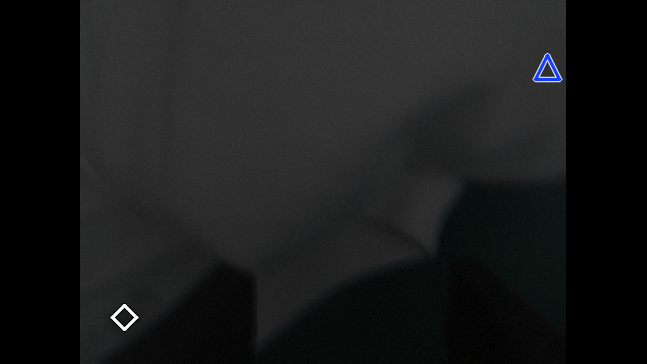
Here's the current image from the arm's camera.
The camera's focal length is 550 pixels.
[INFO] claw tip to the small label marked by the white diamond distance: 7.2 cm
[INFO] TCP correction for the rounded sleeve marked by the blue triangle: right by 3.9 cm; up by 5.0 cm
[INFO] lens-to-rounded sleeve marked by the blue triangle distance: 11.2 cm
